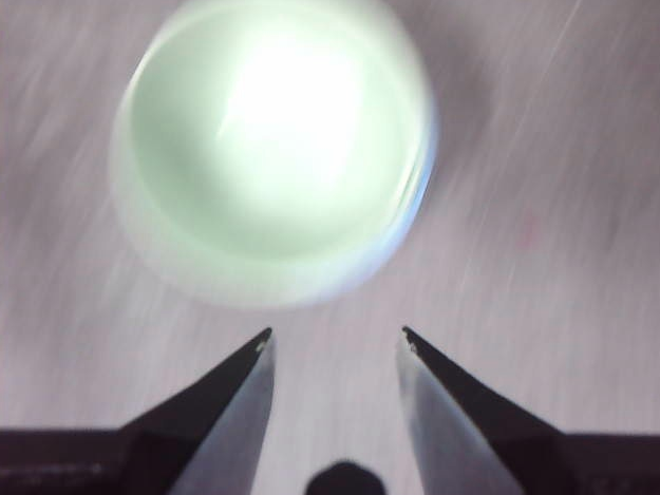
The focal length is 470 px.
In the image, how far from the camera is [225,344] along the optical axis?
29.5 cm

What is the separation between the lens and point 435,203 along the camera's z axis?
0.262m

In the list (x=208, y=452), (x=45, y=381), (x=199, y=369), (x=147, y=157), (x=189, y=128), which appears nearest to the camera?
(x=208, y=452)

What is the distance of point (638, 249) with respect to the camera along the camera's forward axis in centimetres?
22.8

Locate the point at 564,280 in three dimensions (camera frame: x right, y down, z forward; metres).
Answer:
(0.118, 0.016, 0.238)

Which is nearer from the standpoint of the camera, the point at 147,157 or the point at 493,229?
the point at 147,157

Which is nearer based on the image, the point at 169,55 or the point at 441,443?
the point at 441,443

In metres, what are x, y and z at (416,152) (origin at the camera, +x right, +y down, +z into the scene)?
(0.036, -0.040, 0.199)

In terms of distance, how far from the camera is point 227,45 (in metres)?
0.230

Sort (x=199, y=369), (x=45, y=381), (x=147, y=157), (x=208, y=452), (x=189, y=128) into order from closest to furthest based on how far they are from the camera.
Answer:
1. (x=208, y=452)
2. (x=147, y=157)
3. (x=189, y=128)
4. (x=199, y=369)
5. (x=45, y=381)

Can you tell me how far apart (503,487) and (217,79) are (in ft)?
0.730

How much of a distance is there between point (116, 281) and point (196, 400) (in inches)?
10.29

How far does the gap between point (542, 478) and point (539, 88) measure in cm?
23.6

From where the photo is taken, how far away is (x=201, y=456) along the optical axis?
0.252 feet

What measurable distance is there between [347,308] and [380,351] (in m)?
0.030

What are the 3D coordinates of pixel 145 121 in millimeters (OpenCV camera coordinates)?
(-85, -58, 222)

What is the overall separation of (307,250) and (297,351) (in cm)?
8.2

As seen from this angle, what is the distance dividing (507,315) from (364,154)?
0.364 ft

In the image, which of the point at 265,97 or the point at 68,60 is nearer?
the point at 265,97

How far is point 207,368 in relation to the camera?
0.977 ft

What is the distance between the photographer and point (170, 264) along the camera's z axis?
31.2 centimetres

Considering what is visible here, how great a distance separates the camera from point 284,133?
0.253m

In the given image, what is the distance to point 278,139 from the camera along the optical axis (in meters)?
0.254
